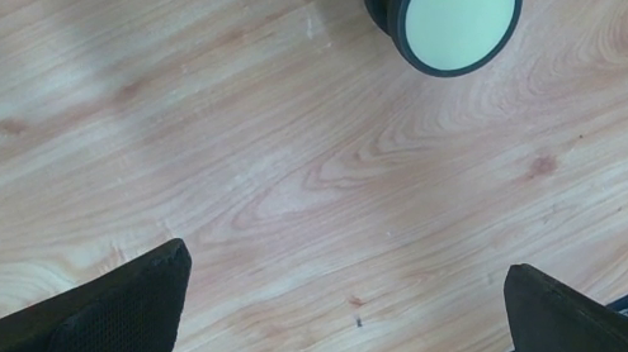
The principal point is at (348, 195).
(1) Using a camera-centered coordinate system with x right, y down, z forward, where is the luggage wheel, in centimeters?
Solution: [4.1, -7.4, 21.3]
